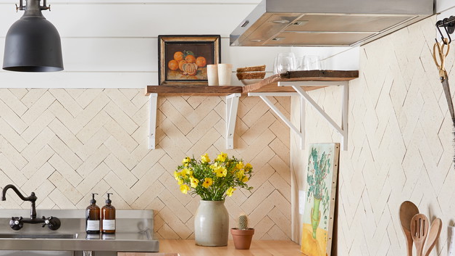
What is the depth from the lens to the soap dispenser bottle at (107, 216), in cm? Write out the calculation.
Edge pixels: (108, 192), (108, 234)
Physical size across the view ≈ 18.9 cm
Size in the image = 234 - 192 = 42 px
Focal length ≈ 750 px
Depth = focal length · physical size / size in the image = 750 · 18.9 / 42 = 337.5 cm
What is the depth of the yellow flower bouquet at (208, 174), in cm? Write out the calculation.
Edge pixels: (173, 175), (251, 175)
Physical size across the view ≈ 35.1 cm
Size in the image = 251 - 173 = 78 px
Depth = focal length · physical size / size in the image = 750 · 35.1 / 78 = 337.5 cm
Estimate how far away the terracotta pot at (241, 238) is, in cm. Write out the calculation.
Edge pixels: (230, 231), (254, 231)
Physical size across the view ≈ 10.9 cm
Size in the image = 254 - 230 = 24 px
Depth = focal length · physical size / size in the image = 750 · 10.9 / 24 = 340.6 cm
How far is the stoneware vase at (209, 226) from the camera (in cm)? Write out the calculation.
Edge pixels: (211, 200), (211, 246)
Physical size across the view ≈ 20.9 cm
Size in the image = 246 - 200 = 46 px
Depth = focal length · physical size / size in the image = 750 · 20.9 / 46 = 340.8 cm
